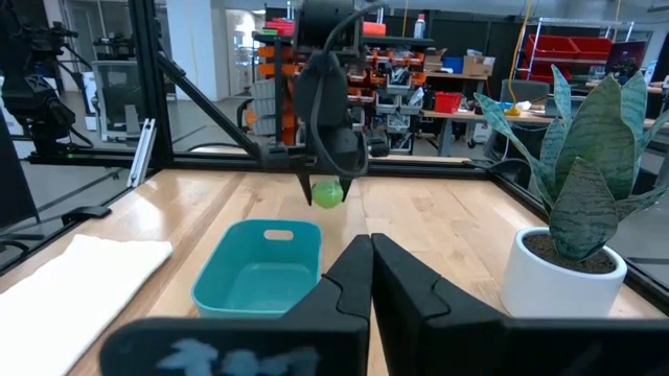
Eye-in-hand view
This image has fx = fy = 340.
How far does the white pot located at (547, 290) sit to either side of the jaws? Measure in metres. Maybe 0.183 metres to the right.
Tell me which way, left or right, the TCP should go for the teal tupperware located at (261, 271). I'm going with left.
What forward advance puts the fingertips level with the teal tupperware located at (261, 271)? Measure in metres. About 0.230 metres, forward only.
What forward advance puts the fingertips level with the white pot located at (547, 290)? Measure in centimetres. Estimated 16.5 centimetres.
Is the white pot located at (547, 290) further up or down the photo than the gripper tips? The white pot located at (547, 290) is further down in the photo.
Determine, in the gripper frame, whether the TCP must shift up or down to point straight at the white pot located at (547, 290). You'd move down.
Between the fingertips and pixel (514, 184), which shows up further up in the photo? In the photo, pixel (514, 184) appears further up.
